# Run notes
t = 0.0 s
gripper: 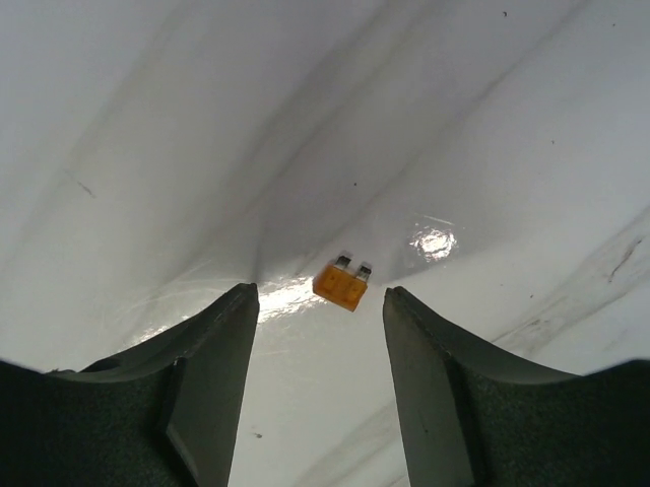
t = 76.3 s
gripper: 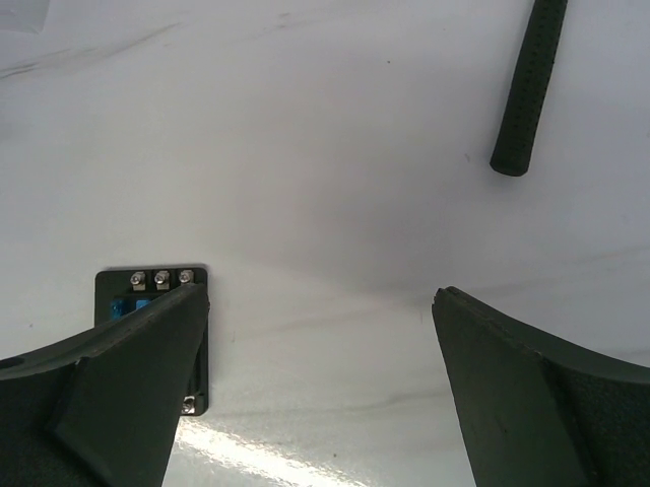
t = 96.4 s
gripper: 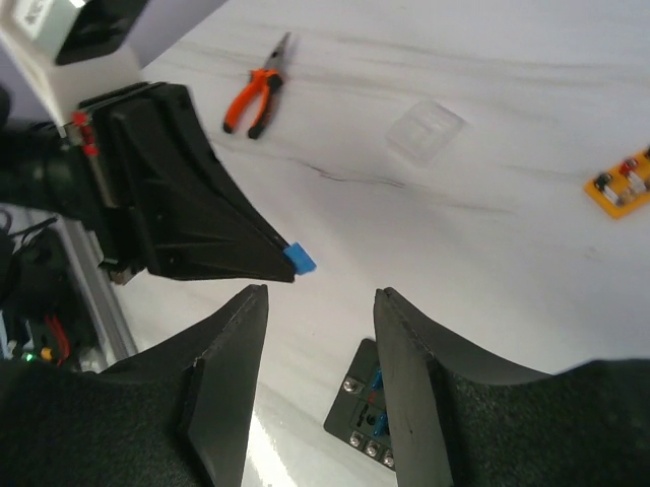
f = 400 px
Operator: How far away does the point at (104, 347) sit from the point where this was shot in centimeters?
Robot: Around 44.3 cm
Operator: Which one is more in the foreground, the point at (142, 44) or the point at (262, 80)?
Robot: The point at (262, 80)
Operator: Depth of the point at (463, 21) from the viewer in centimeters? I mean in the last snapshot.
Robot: Around 46.2 cm
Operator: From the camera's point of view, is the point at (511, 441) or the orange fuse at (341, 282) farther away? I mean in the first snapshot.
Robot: The orange fuse at (341, 282)
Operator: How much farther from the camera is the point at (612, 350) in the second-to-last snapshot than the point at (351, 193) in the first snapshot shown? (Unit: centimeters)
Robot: 6.3 cm
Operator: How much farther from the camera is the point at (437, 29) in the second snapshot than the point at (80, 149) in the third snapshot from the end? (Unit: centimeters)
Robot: 9.9 cm
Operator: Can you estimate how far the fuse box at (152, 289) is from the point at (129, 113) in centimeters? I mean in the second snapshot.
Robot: Around 11.5 cm
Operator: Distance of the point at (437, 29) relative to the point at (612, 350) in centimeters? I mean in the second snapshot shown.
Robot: Around 20.4 cm
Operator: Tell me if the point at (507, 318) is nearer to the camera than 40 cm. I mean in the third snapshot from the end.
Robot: Yes
